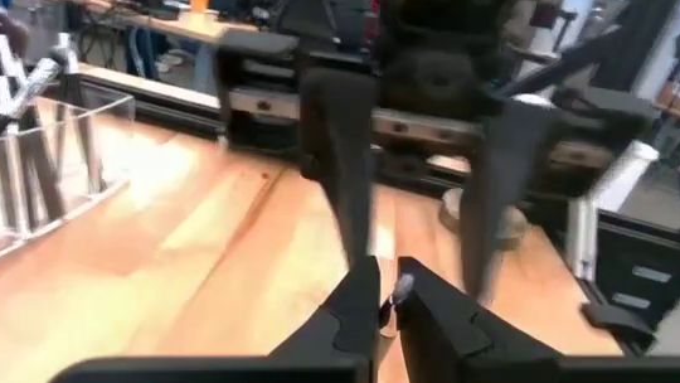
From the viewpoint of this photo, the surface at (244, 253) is 33 centimeters away.
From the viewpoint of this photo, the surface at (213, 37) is 165 centimeters away.
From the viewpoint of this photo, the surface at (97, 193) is 35 centimeters away.
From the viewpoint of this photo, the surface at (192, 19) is 184 centimeters away.
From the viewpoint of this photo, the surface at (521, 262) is 41 centimeters away.
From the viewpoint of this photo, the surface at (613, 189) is 271 centimeters away.
